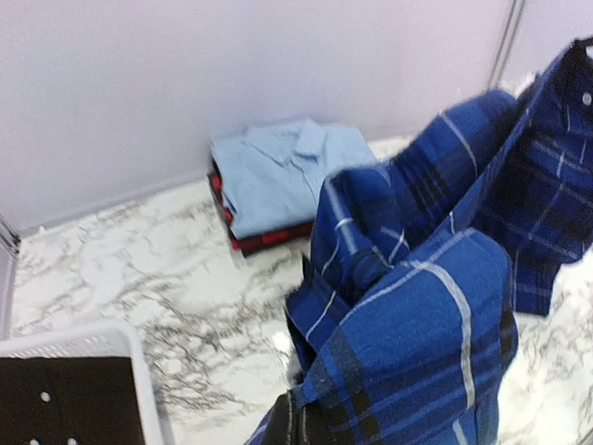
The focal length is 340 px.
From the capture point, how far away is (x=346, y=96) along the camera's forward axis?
2.120ft

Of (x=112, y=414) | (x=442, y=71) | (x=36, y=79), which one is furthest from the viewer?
(x=442, y=71)

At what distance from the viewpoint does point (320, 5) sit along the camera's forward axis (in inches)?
19.19

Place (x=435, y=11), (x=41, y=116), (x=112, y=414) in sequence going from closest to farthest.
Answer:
(x=112, y=414)
(x=41, y=116)
(x=435, y=11)

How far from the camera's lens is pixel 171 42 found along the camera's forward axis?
0.450m

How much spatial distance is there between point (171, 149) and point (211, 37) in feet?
0.721

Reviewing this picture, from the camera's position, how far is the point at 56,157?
0.495m

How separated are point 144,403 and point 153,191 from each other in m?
0.438

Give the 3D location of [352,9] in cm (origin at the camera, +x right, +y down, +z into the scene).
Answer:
(9.8, -37.6, 51.0)

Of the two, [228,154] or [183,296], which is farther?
[228,154]

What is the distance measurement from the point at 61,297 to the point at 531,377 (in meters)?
0.749

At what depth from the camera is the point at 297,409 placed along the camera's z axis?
8.1 cm

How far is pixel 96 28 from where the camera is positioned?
38.3cm

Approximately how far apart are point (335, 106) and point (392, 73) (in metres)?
0.143

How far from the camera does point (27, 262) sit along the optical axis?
1.633ft

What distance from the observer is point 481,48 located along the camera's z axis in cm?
65.5

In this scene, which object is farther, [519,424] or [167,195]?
[167,195]

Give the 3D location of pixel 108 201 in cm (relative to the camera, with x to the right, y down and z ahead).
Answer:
(-37.2, -4.4, 59.8)

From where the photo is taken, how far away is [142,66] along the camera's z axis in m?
0.458

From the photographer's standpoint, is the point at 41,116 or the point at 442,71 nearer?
the point at 41,116

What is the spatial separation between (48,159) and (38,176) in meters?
0.045

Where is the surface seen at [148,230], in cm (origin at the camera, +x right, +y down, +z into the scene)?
(-25.9, 1.3, 55.3)

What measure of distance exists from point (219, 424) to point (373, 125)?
2.138ft
